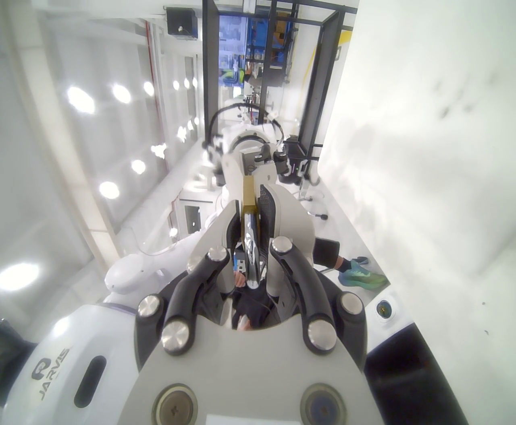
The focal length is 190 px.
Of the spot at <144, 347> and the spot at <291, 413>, the spot at <144, 347> is higher.
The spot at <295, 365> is 6.8 inches above the table.
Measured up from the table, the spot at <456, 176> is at 0.0 inches.
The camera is 7.5 inches above the table.
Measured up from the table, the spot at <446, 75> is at 0.0 inches.
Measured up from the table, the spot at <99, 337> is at 16.6 inches.
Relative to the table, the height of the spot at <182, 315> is 8.3 inches.
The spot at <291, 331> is 6.8 inches above the table.
